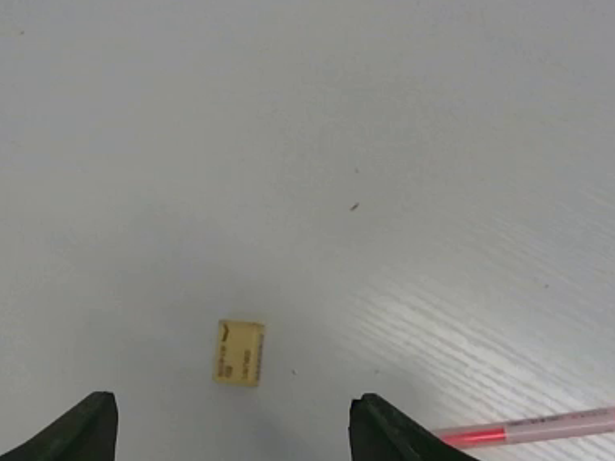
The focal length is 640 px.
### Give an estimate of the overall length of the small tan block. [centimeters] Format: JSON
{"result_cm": 3.2}

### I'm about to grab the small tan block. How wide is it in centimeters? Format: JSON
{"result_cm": 2.2}

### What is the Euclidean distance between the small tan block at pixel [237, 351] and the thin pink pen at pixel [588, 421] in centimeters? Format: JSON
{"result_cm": 16.6}

